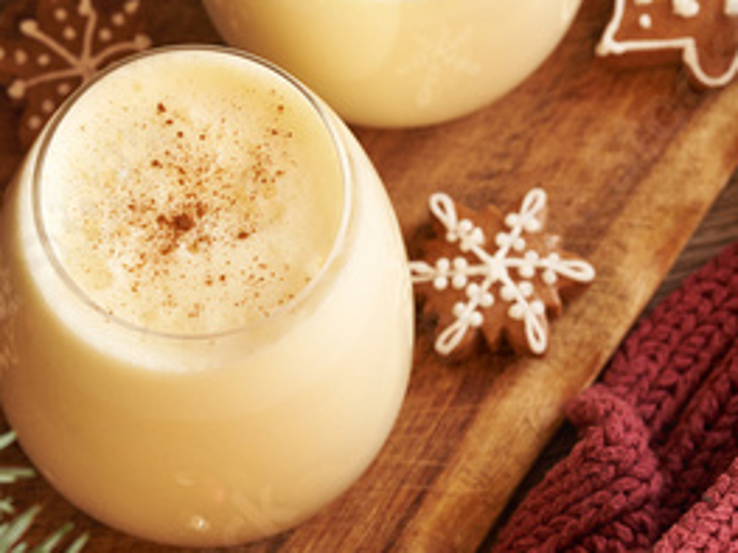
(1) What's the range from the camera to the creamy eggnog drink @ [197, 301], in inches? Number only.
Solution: 24.0
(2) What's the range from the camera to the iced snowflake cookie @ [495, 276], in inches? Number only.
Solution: 27.5
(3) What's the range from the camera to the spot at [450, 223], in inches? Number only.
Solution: 27.7
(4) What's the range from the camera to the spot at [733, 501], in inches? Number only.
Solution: 26.5
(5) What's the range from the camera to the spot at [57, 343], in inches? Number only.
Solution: 24.2
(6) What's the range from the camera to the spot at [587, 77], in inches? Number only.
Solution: 28.7
